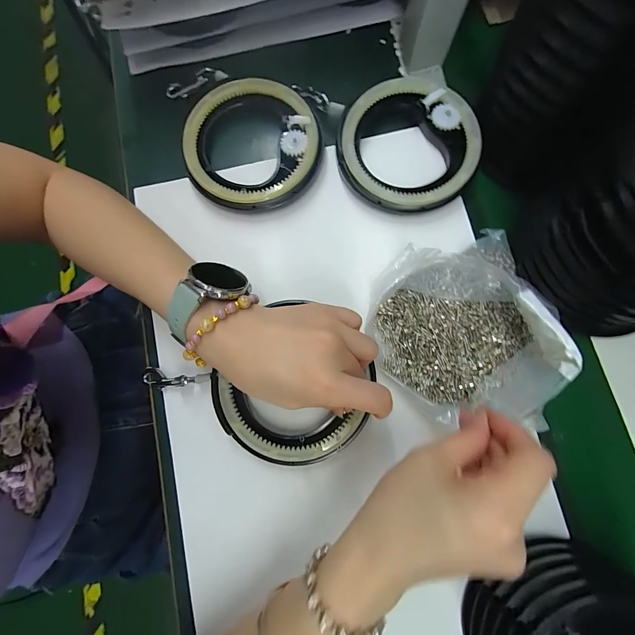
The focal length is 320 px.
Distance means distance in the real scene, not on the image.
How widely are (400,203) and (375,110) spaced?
0.099m

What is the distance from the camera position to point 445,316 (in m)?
0.274

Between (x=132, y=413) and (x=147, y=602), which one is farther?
(x=147, y=602)

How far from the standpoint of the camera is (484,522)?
0.152 metres

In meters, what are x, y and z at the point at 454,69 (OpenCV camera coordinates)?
(0.166, -0.300, 0.391)

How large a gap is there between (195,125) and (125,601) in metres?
1.310

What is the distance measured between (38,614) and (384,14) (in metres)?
1.558

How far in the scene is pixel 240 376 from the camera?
21.2 centimetres

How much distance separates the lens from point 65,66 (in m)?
1.388

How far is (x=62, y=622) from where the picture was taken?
3.000ft

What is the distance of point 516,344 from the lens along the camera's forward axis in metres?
0.271

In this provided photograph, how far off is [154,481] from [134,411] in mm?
84

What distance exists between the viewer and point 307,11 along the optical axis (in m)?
0.308

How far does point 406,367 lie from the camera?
0.894 ft

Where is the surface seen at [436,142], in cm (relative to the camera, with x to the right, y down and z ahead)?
(11.3, -16.6, 30.7)

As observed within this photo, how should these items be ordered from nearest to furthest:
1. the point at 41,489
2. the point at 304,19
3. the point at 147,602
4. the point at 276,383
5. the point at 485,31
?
the point at 276,383 → the point at 41,489 → the point at 304,19 → the point at 485,31 → the point at 147,602

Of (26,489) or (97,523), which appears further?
(97,523)

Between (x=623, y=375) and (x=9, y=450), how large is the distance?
46.6 centimetres

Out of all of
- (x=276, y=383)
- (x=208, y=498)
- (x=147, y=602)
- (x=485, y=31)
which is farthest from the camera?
(x=147, y=602)

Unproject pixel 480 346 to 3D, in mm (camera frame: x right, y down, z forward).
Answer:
(135, 24, 267)

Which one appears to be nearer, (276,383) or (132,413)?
(276,383)

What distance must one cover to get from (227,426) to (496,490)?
191 mm

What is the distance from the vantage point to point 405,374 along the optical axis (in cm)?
27.1
